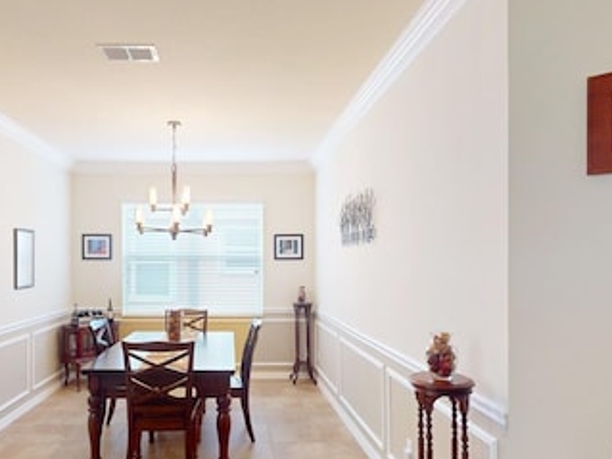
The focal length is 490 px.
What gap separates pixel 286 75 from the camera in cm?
337

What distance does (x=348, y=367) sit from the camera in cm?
437

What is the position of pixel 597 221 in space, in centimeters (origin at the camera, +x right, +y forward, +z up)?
(93, 177, 2)

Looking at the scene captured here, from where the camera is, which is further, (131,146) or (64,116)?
(131,146)

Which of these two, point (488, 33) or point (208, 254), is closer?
point (488, 33)

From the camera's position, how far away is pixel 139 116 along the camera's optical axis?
4.08m

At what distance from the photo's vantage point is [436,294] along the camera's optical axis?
2537 mm

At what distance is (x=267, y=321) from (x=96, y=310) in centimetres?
214

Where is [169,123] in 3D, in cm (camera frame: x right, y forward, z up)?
(-124, 434, 94)

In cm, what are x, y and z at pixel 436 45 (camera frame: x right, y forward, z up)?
(61, 261, 90)

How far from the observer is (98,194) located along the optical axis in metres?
5.98

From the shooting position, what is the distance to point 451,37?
8.03 feet

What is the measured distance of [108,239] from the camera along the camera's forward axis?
5.96 m

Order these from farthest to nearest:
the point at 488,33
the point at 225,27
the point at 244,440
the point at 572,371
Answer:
the point at 244,440 → the point at 225,27 → the point at 488,33 → the point at 572,371

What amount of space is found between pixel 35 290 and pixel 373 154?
361 cm

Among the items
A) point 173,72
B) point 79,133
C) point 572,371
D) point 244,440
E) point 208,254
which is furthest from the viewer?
point 208,254

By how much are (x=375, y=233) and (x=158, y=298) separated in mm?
3476

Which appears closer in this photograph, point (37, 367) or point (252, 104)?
point (252, 104)

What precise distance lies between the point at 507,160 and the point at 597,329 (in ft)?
2.13

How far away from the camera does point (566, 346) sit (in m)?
1.79

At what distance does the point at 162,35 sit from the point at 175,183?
129 inches

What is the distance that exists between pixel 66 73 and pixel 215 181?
3178 mm

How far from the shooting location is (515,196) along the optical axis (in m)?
1.90
